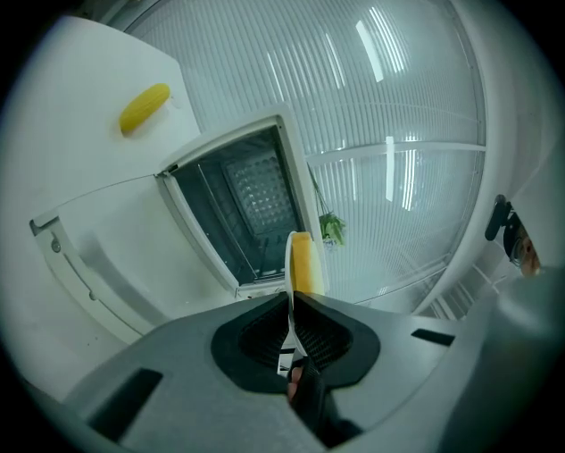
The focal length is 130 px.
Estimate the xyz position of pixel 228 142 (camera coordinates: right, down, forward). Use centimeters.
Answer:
(-8.6, -13.1, 18.3)

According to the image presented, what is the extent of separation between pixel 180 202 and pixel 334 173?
1.566ft

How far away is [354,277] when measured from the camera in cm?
76.6

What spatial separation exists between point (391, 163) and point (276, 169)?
457 mm

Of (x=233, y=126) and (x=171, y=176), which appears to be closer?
(x=233, y=126)

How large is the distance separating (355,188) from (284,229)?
1.078ft

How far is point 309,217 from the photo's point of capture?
0.233 metres

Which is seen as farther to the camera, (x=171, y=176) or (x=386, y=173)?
(x=386, y=173)

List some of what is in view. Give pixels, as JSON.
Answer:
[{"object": "plate", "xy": [288, 260]}]

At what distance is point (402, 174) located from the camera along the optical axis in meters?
0.436

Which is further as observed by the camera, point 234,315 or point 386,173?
point 386,173

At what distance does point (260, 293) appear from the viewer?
341mm

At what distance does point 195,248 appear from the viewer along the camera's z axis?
269mm

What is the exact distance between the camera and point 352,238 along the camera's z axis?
60.7 cm

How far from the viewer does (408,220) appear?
547 millimetres

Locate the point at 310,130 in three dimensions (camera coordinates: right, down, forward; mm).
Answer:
(90, -317, 386)

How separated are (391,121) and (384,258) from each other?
0.712 m

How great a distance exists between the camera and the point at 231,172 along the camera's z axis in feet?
1.400
